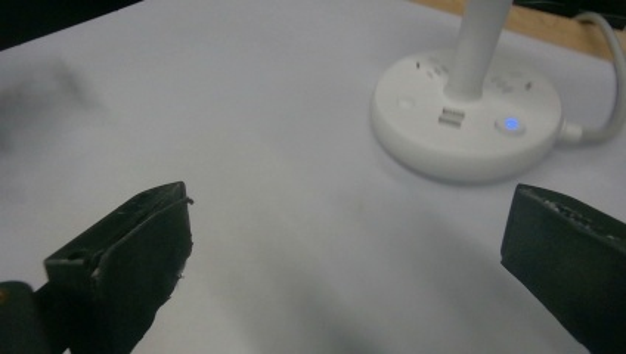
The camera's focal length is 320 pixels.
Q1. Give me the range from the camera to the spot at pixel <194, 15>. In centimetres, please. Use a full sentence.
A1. The distance between the lens and the spot at pixel <194, 15> is 40.5 cm.

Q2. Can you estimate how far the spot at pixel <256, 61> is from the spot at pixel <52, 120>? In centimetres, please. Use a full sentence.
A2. The distance of the spot at pixel <52, 120> from the spot at pixel <256, 61> is about 19.6 cm.

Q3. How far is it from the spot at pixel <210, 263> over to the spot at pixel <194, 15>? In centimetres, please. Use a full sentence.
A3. The distance of the spot at pixel <210, 263> from the spot at pixel <194, 15> is about 34.9 cm.

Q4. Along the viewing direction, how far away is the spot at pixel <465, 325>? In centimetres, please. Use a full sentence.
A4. The range from the camera to the spot at pixel <465, 325> is 15.0 cm.

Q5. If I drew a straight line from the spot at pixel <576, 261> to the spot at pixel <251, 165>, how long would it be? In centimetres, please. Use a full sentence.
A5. In the real scene, the spot at pixel <576, 261> and the spot at pixel <251, 165> are separated by 19.4 cm, point to point.

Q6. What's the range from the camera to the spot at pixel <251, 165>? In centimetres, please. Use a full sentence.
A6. The spot at pixel <251, 165> has a depth from the camera of 23.1 cm.

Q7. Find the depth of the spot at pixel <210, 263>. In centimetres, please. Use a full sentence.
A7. From the lens, the spot at pixel <210, 263> is about 18.6 cm away.

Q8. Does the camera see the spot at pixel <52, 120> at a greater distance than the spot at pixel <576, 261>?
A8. Yep

